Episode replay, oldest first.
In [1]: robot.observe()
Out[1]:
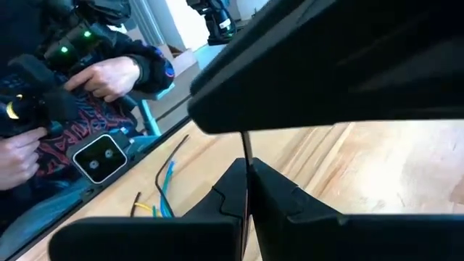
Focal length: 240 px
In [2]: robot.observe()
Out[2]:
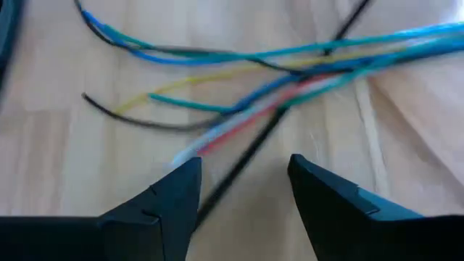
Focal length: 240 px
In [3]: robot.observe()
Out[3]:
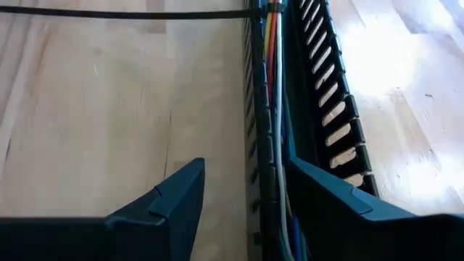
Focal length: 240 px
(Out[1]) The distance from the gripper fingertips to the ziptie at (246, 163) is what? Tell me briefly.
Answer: Distance from the fingertips to the ziptie at (246, 163): 0.014 m.
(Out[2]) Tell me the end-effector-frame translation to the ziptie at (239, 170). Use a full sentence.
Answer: For the tool tip to get to the ziptie at (239, 170), move it 0.008 m to the left, 0.002 m down and 0.004 m forward.
